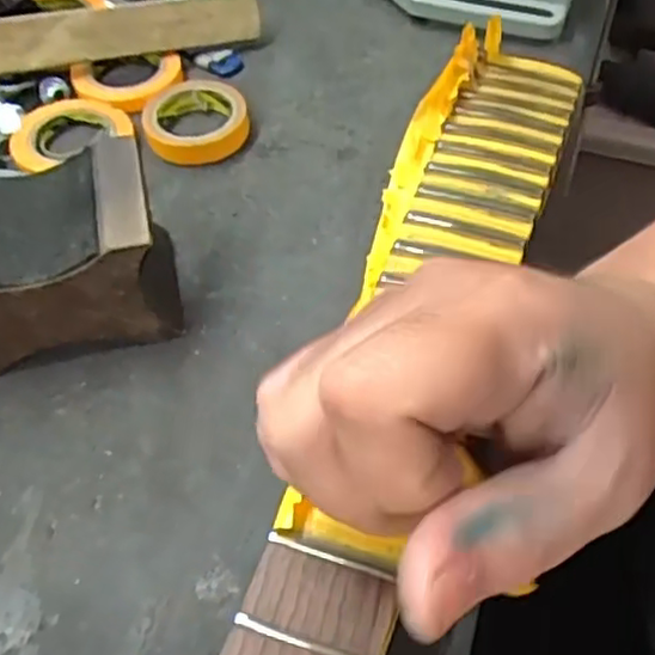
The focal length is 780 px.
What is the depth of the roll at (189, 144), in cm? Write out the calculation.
Edges: (140, 124), (251, 124)
Actual size: about 5.7 cm
Size in the image = 251 - 140 = 111 px
Distance = focal length * actual size / size in the image = 780 * 5.7 / 111 = 40.1 cm
